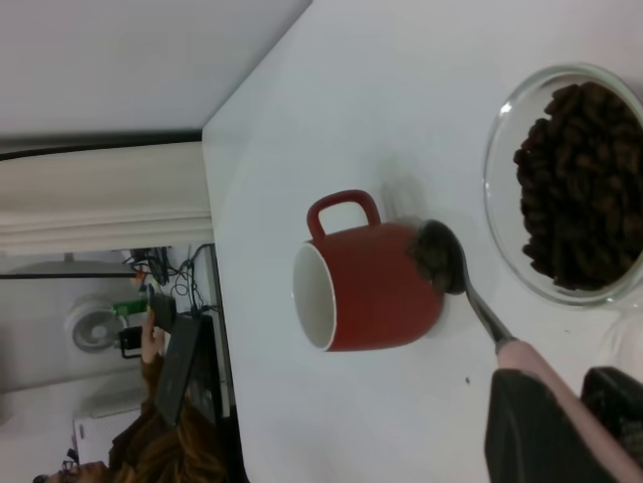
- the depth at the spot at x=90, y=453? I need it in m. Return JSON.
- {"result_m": 2.848}
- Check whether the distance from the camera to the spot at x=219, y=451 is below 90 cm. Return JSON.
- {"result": false}
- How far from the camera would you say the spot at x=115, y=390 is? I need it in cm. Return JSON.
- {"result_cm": 329.1}
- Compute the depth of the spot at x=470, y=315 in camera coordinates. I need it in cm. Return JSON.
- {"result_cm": 41.6}
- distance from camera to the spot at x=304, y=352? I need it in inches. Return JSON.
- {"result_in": 28.2}
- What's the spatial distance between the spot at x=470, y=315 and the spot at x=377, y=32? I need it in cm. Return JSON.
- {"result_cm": 23.2}
